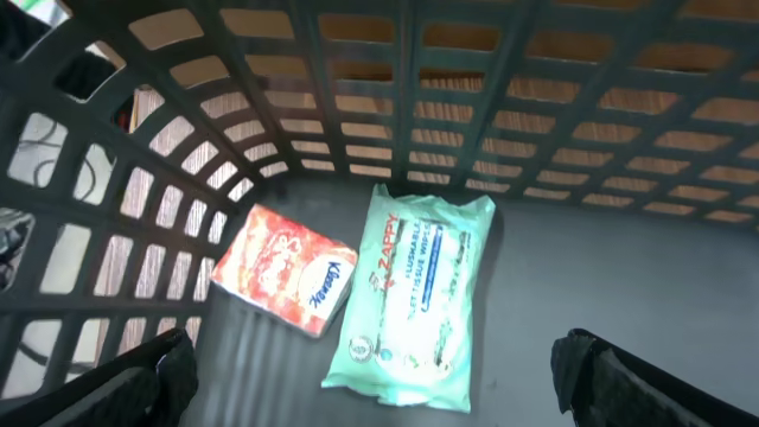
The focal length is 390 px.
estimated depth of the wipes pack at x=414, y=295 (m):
0.223
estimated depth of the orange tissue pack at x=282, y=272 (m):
0.226
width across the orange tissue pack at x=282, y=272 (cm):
7.4
